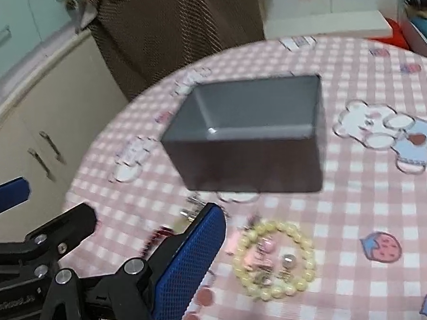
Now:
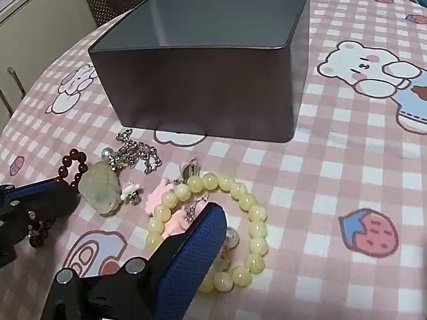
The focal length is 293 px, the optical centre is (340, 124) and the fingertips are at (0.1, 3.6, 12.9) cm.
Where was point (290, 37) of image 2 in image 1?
[314, 125]
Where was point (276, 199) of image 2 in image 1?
[317, 232]
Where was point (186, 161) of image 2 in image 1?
[250, 213]
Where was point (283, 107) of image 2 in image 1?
[314, 168]
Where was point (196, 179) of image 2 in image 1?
[260, 225]
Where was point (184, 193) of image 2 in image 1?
[253, 235]
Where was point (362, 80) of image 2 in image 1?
[369, 136]
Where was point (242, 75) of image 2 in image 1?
[284, 153]
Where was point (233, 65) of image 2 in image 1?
[277, 148]
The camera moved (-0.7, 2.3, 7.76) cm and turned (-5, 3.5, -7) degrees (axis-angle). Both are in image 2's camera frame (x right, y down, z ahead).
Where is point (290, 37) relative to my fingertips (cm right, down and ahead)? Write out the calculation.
Match in image 1: (314, 125)
Lens distortion: small
Without the rotation = (314, 125) rotated by (5, -3.5, 7) degrees = (297, 95)
Disparity in y = 95 - 37 = 58 px
Pixels from centre = 95 - 124 = -29 px
Depth = (focal length * move down - pixels from centre * move ahead) / disparity = (293 * 2.3 - (-29) * 7.76) / 58 = (673.9 - (-225.04)) / 58 = 898.94 / 58 = 15.5 cm
Right of the camera ≈ -2.8 cm
Down from the camera ≈ -4.8 cm
From the fingertips = (right, down, depth) - fingertips = (-2.8, -4.8, 15.5) - (0.1, 3.6, 12.9) = (-2.9, -8.4, 2.6) cm
Between the fingers? no
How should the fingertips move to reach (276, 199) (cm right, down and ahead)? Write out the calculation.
Match in image 1: (317, 232)
Lens distortion: small
Without the rotation = (317, 232) rotated by (5, -3.5, 7) degrees = (289, 200)
Disparity in x = 289 - 276 = 13 px
Pixels from centre = 289 - 340 = -51 px
Depth = (focal length * move right - pixels from centre * move ahead) / disparity = (293 * (-0.7) - (-51) * 7.76) / 13 = (-205.1 - (-395.76)) / 13 = 190.66 / 13 = 14.7 cm
Right of the camera ≈ -3.4 cm
Down from the camera ≈ 3.9 cm
From the fingertips = (right, down, depth) - fingertips = (-3.4, 3.9, 14.7) - (0.1, 3.6, 12.9) = (-3.5, 0.3, 1.8) cm
Between the fingers? no
